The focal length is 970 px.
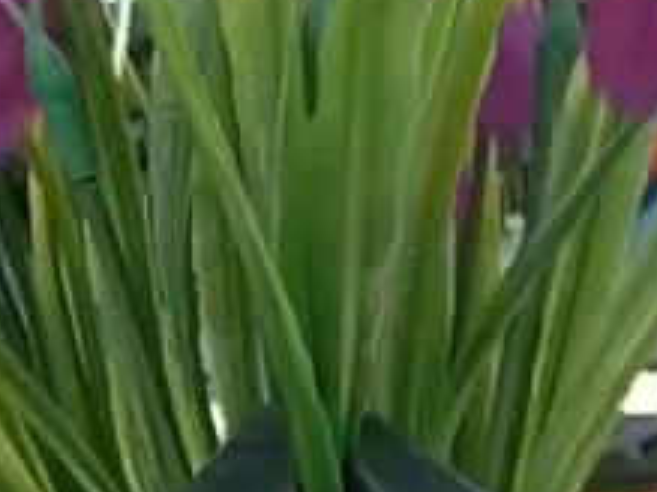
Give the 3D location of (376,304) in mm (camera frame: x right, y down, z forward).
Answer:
(5, 7, 107)

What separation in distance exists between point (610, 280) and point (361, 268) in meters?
0.034

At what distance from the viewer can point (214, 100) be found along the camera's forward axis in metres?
0.108

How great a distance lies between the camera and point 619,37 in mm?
115

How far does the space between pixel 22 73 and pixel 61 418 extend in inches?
1.65

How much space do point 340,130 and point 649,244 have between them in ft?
0.137

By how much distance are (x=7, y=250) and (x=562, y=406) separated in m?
0.071

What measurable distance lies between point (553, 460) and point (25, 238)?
0.230ft

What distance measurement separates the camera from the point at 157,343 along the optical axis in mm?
117

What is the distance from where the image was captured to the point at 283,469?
0.087 metres

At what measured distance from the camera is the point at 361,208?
0.345 ft

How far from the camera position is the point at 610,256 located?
0.121m

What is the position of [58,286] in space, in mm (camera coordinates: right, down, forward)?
(-34, 5, 118)

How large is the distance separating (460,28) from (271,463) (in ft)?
0.169

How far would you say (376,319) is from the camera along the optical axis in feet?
0.353

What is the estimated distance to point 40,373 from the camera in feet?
0.394

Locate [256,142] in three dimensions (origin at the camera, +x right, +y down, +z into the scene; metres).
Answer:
(-0.008, -0.011, 0.105)

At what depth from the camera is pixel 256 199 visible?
10.6cm
